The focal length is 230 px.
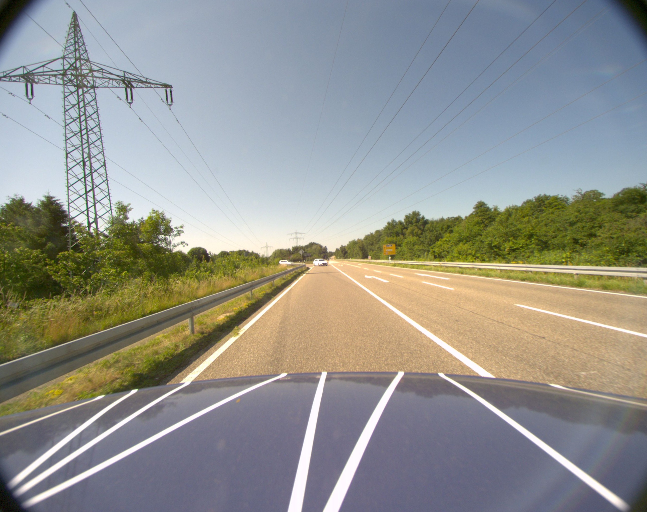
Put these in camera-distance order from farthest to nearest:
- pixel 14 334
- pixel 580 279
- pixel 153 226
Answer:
1. pixel 153 226
2. pixel 580 279
3. pixel 14 334

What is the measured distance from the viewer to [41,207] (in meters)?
27.5

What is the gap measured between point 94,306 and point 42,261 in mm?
4140

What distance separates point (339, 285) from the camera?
1364cm

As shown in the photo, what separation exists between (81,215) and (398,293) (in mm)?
26386

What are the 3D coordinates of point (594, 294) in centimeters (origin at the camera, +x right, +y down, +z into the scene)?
(959, 126, 807)

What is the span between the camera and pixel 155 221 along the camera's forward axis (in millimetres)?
18217

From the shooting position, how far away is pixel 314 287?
13.1 meters

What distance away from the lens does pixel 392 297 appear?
936 centimetres

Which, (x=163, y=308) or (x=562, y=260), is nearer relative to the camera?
(x=163, y=308)

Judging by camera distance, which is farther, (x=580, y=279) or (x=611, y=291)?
(x=580, y=279)

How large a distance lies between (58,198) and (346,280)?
124 ft

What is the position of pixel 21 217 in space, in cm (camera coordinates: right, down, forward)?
(-3838, -520, 2873)

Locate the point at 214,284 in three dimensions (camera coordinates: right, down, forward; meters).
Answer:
(-6.94, 1.61, 14.31)

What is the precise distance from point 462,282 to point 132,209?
2350cm

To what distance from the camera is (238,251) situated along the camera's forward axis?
139ft

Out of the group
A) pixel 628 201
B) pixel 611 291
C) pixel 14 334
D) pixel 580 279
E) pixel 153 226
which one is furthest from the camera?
pixel 628 201

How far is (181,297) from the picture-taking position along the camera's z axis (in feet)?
34.0

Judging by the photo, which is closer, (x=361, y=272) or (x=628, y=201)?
(x=361, y=272)

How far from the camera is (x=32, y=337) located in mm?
5112

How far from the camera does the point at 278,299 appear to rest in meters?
9.64

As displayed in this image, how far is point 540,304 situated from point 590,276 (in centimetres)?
388

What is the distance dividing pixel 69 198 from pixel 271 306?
23668mm
